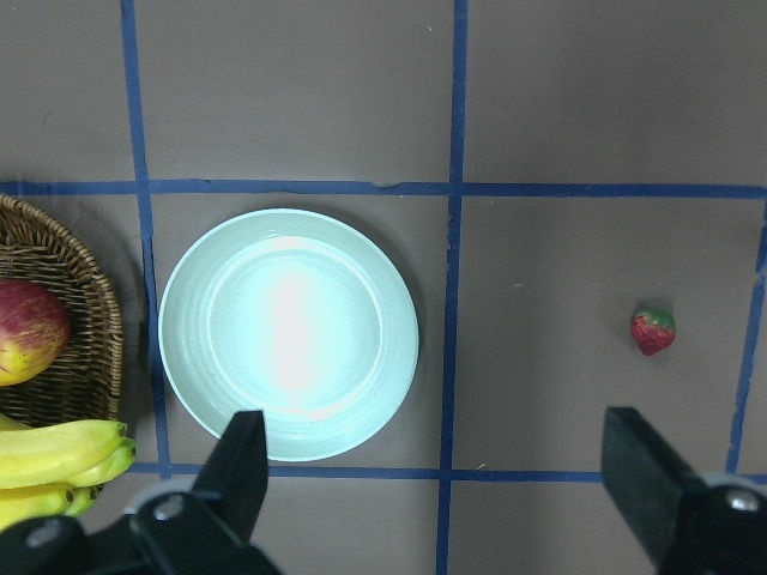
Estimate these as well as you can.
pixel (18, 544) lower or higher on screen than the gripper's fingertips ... Lower
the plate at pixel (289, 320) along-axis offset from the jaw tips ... 27.5 cm
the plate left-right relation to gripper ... Left
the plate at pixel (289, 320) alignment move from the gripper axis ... 9.9 cm to the left, then 4.6 cm down
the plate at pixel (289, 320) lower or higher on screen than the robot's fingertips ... Higher
